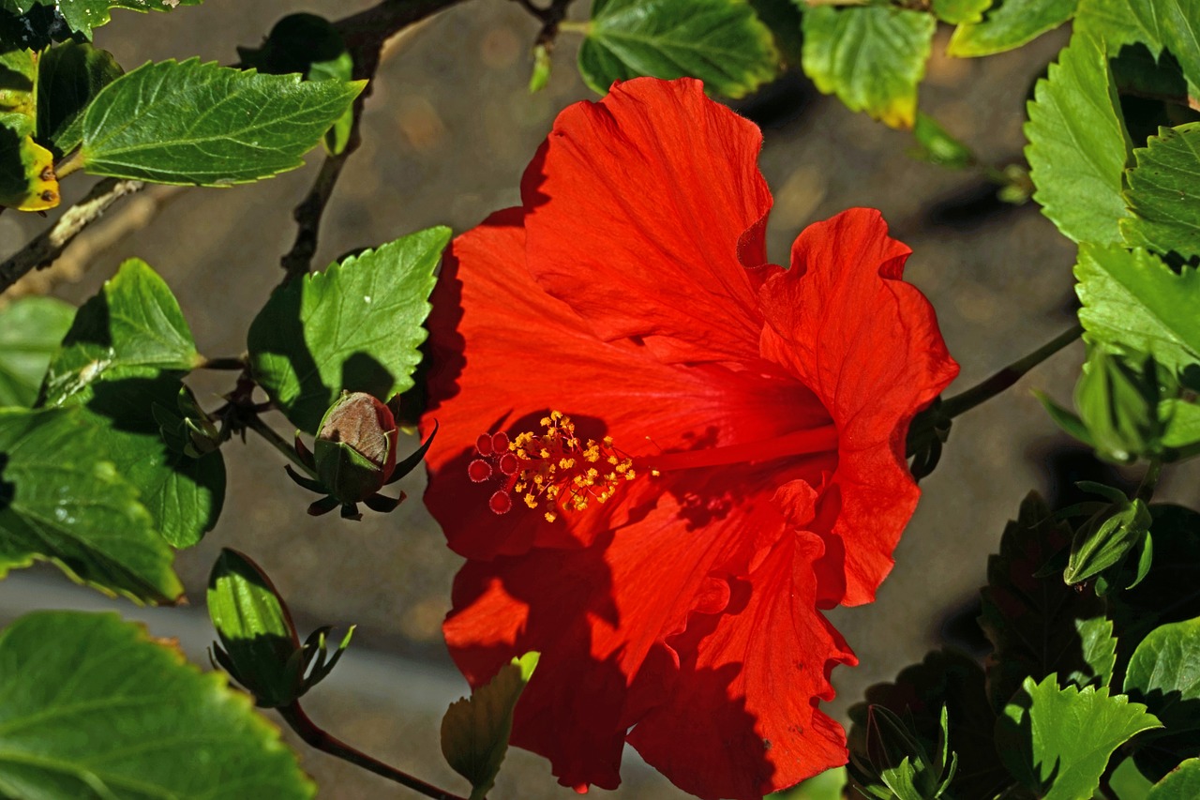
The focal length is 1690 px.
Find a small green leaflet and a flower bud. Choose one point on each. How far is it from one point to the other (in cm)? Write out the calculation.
Small green leaflet: at (206, 124), depth: about 35.5 cm
Flower bud: at (355, 447), depth: about 33.6 cm
Gap in the image plane: about 7.5 cm
Depth gap = 35.5 - 33.6 = 1.9 cm
Straight-line distance = sqrt(gap in the image plane^2 + depth gap^2) = sqrt(7.5^2 + 1.9^2) = 7.7 cm
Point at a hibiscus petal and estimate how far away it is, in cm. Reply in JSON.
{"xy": [857, 382], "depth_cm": 34.7}
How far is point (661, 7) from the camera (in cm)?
43.8
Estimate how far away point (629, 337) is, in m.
0.394
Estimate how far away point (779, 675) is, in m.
0.360
